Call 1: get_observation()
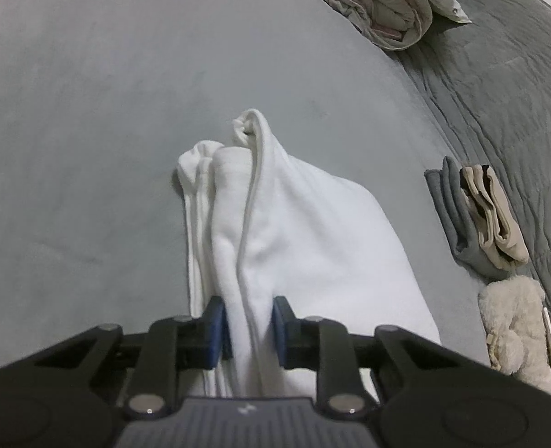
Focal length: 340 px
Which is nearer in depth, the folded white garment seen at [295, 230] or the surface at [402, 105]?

folded white garment seen at [295, 230]

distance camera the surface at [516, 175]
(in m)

0.707

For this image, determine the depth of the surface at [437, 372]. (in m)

0.067

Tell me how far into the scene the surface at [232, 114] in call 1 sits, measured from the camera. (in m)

0.255

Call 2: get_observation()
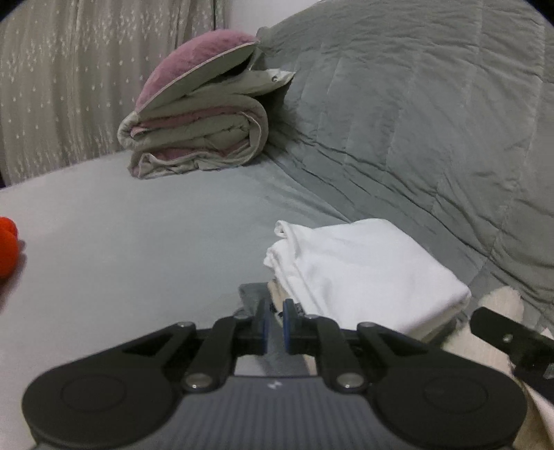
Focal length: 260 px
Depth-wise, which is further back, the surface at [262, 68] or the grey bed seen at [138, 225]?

surface at [262, 68]

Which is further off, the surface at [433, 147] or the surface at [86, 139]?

surface at [86, 139]

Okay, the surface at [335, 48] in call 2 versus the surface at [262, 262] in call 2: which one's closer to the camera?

surface at [262, 262] in call 2

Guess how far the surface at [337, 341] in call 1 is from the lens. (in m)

0.088

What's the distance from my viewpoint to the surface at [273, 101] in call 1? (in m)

0.306

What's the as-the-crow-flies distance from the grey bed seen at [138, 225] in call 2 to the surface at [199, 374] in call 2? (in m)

0.568

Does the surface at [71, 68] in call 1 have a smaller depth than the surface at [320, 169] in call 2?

Yes

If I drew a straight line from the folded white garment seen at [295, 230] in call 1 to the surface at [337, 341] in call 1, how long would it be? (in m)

0.090

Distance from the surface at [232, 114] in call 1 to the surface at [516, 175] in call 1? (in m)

0.799

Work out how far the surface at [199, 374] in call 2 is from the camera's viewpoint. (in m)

0.061

